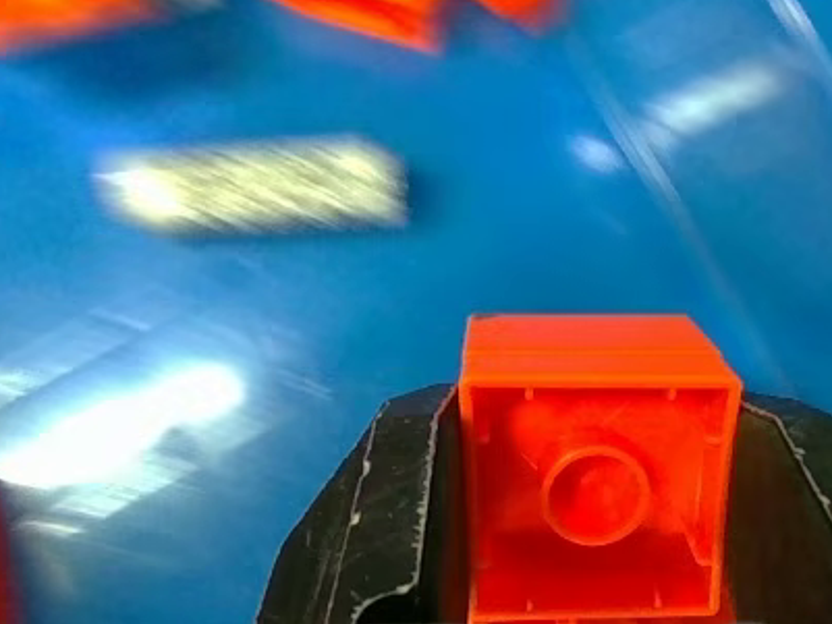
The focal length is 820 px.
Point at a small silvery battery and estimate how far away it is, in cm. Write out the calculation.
Pixel: (250, 187)
Edge pixels: (105, 198), (403, 178)
Size in pixels = sqrt((403 - 105)**2 + (198 - 178)**2) = 299 px
True size ~ 5.2 cm
Depth = focal length * true size / size in pixels = 820 * 5.2 / 299 = 14.3 cm
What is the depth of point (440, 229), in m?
0.143
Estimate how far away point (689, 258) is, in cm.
14.3
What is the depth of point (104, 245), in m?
0.140
